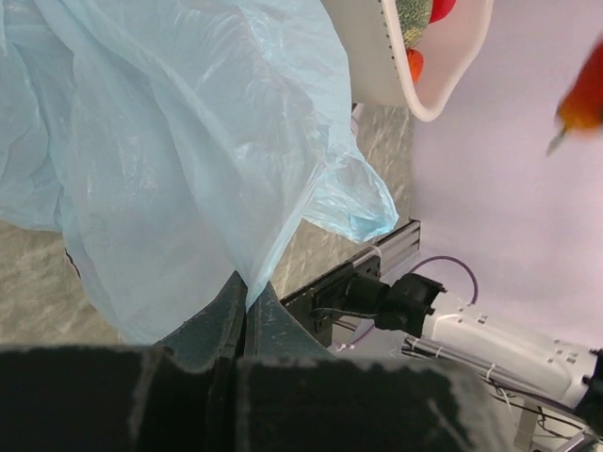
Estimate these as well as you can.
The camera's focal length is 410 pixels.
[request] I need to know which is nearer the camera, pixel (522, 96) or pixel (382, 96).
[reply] Pixel (382, 96)
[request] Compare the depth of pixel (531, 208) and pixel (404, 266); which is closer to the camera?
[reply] Pixel (531, 208)
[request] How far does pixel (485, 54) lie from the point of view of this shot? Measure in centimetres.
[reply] About 73.9 centimeters
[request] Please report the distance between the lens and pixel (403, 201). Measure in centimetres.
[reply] About 83.5 centimeters
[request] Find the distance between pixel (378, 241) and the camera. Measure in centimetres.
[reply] About 77.9 centimeters
